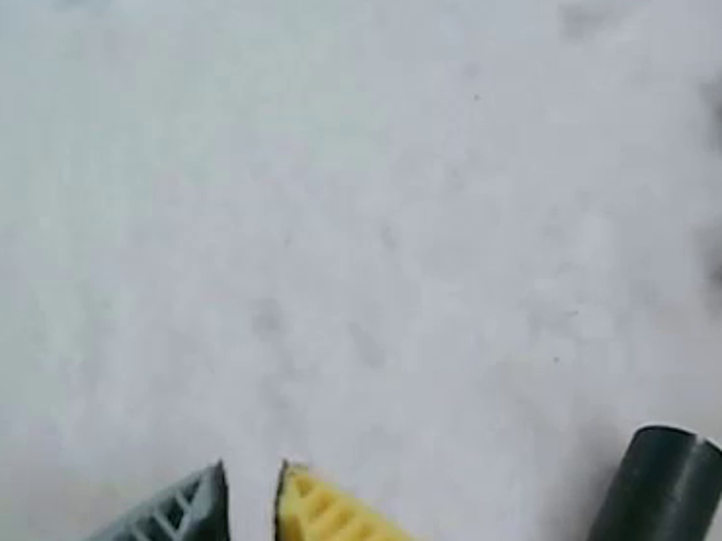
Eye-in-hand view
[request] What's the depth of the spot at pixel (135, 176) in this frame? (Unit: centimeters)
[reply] Roughly 22.7 centimeters from the viewpoint.
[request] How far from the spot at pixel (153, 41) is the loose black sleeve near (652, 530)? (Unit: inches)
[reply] About 7.3 inches, straight-line.
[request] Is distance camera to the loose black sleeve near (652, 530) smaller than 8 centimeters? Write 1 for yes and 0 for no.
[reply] 0
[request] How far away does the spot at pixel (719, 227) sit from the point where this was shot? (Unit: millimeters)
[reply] Estimated at 205 millimeters.
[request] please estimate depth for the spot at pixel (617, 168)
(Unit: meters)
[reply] It's about 0.216 meters away.
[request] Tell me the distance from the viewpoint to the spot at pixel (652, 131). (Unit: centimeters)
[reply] Approximately 22.1 centimeters.
